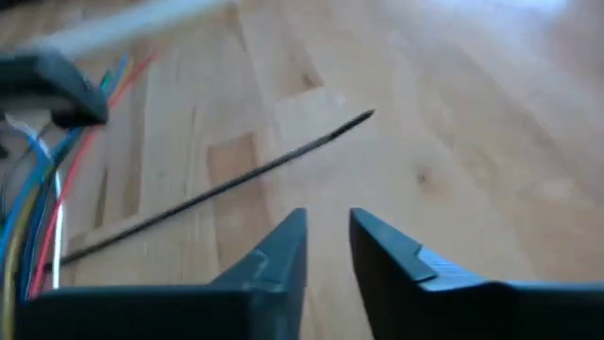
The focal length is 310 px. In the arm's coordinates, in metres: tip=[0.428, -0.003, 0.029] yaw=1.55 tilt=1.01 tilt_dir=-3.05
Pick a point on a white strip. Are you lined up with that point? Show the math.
White strip: pixel (20, 126)
Spot straight below the gripper: (341, 262)
Error right in the image: about -0.255 m
Error up in the image: about 0.130 m
Image right, in the arm's axes = (cos(yaw), sin(yaw)) = (cos(1.55), sin(1.55)) = (0.021, 1.000)
Image up, in the arm's axes = (-sin(yaw), cos(yaw)) = (-1.000, 0.021)
Move = error right * image right + error up * image up = -0.255 * (0.021, 1.000) + 0.130 * (-1.000, 0.021) = (-0.135, -0.252) m
New position = tip + move = (0.428, -0.003) + (-0.135, -0.252) = (0.293, -0.255) m
Distance to move = sqrt((-0.135)^2 + (-0.252)^2) = 0.286 m
Lined up (within 0.02 m)? 0.286 >= 0.02, so no
